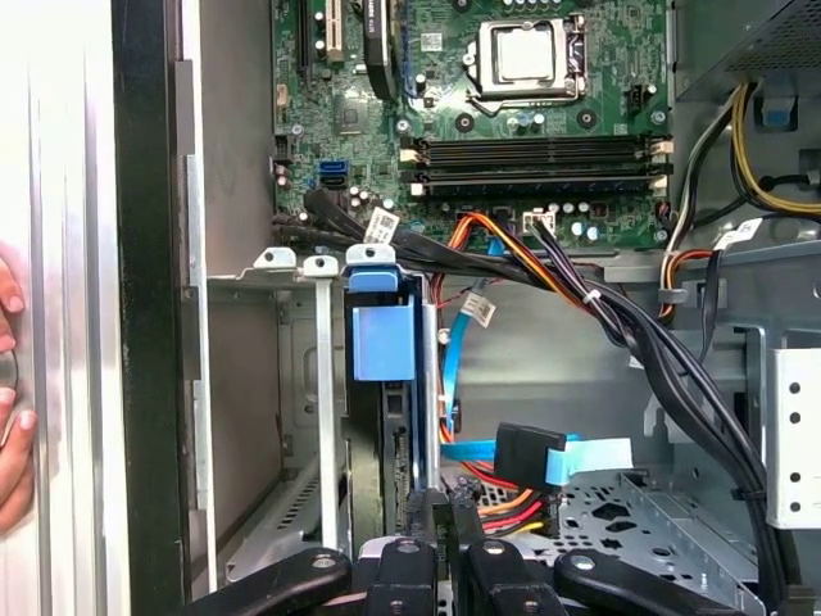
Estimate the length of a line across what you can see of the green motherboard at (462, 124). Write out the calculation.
Actual size ≈ 24.4 cm
Edges: (275, 124), (667, 124)
Size in pixels = 667 − 275 = 392 px
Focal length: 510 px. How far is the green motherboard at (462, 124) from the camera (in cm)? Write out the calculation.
Distance = focal length × actual size / size in pixels = 510 × 24.4 / 392 = 31.7 cm
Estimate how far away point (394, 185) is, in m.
0.317
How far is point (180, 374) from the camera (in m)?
0.167
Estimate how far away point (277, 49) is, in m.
0.319
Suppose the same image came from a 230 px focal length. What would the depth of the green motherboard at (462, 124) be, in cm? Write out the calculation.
Distance = focal length × actual size / size in pixels = 230 × 24.4 / 392 = 14.3 cm
